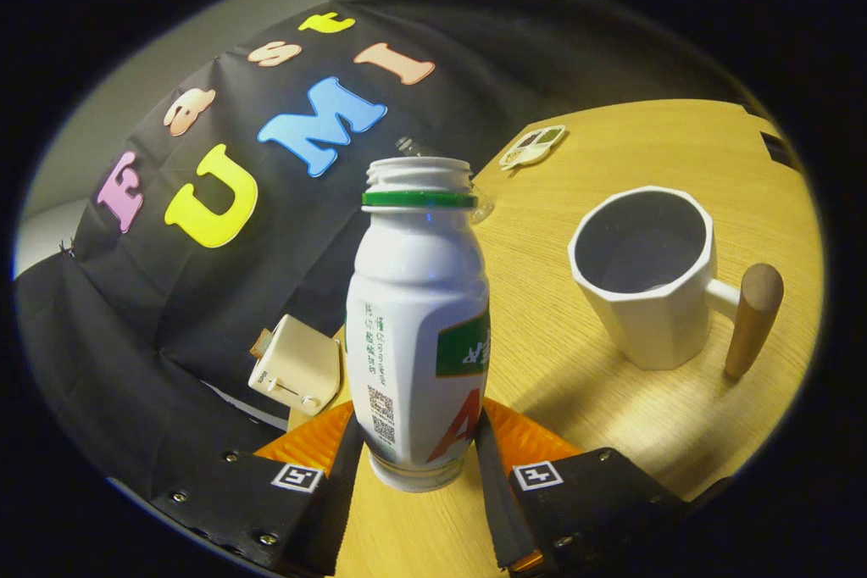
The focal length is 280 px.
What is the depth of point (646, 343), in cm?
12.2
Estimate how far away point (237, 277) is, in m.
0.661
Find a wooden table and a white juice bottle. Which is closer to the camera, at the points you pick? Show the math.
Wooden table: at (603, 400), depth ~ 16.6 cm
White juice bottle: at (415, 332), depth ~ 8.3 cm
Depths: 8.3 < 16.6
Closer to the camera: white juice bottle
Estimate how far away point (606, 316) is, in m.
0.124
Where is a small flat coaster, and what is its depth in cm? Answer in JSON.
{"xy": [531, 146], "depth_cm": 54.9}
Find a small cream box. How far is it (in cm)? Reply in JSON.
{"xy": [295, 374], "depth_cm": 42.1}
